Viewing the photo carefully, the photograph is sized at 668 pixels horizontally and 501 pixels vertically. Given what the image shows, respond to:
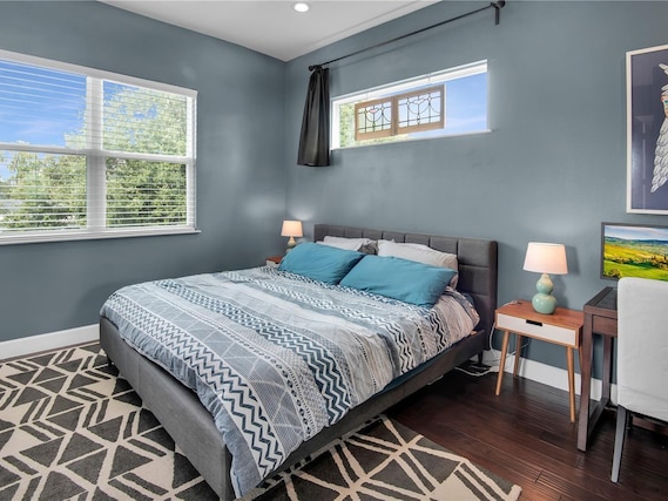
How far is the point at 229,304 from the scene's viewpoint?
2.54 m

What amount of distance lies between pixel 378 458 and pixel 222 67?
394 centimetres

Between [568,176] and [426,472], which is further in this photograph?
[568,176]

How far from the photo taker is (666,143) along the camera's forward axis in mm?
2307

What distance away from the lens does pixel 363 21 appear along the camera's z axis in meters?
3.75

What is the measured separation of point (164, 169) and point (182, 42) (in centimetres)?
124

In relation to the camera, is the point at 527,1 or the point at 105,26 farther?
the point at 105,26

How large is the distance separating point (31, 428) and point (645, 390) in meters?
3.03

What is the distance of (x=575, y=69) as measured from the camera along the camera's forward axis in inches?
104

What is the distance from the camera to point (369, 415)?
6.93ft

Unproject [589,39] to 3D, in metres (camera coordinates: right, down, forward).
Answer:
(1.63, -1.35, 2.58)

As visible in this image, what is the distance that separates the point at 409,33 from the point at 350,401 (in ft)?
10.3

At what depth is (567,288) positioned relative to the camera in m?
2.74

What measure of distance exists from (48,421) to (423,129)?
341 cm

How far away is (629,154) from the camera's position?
243 centimetres

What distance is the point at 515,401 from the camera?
2.59 meters

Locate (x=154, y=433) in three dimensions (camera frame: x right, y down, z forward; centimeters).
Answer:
(-96, 98, 214)

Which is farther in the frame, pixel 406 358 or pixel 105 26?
pixel 105 26

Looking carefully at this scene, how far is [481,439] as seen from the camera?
7.13ft

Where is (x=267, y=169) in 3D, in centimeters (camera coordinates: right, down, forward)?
(-79, -96, 473)

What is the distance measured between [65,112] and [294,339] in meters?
2.85

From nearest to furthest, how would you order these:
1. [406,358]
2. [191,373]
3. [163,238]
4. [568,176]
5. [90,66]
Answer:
[191,373] < [406,358] < [568,176] < [90,66] < [163,238]

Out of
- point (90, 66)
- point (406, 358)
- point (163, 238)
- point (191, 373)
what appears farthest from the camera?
point (163, 238)
